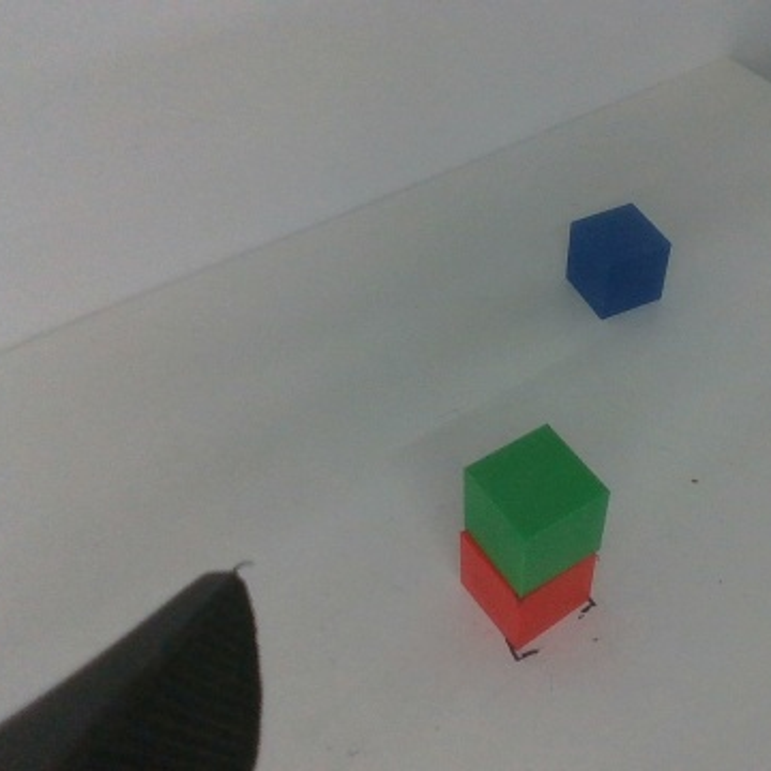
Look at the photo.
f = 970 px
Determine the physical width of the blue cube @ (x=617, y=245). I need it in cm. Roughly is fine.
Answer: 8 cm.
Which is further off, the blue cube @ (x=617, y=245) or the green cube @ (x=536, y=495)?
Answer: The blue cube.
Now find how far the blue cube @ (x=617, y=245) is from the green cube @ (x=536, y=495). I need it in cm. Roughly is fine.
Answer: 25 cm.
